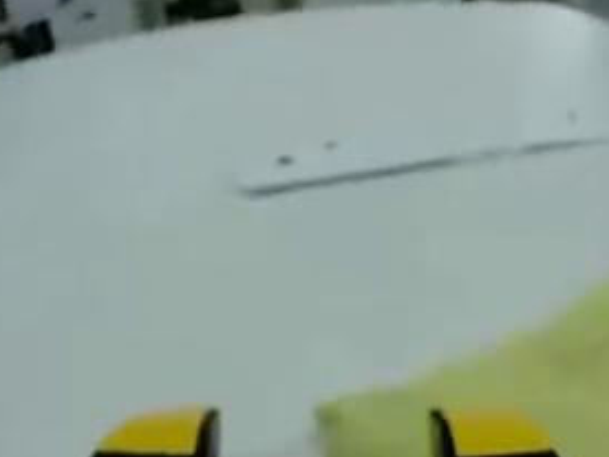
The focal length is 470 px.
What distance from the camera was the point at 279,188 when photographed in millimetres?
261

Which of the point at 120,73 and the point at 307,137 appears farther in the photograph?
the point at 120,73

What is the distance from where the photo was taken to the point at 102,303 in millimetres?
192

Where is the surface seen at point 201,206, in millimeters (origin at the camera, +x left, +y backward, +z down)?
(56, -252, -12)

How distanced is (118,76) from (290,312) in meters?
0.445

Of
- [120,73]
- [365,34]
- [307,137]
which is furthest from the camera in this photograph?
[365,34]

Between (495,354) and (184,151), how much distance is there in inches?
9.50

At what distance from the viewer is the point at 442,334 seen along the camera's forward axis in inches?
6.52

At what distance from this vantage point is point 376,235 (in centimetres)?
22.0

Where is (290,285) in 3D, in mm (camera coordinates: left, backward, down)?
(6, -195, 24)

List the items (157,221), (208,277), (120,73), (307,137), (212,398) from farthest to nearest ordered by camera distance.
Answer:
(120,73), (307,137), (157,221), (208,277), (212,398)

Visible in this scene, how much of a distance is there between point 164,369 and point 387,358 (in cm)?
8.0

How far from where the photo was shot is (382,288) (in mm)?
190

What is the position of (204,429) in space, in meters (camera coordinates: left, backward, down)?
(0.023, -0.097, 0.045)

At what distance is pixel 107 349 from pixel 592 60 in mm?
582

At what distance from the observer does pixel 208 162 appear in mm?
296

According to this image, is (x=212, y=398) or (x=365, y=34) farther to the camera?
(x=365, y=34)

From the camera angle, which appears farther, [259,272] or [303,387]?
[259,272]

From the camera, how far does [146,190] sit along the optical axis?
0.888 feet

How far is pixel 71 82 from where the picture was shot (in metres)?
0.515

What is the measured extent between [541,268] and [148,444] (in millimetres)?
173

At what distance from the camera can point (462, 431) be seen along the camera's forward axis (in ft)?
0.308

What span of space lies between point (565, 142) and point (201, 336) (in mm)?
269
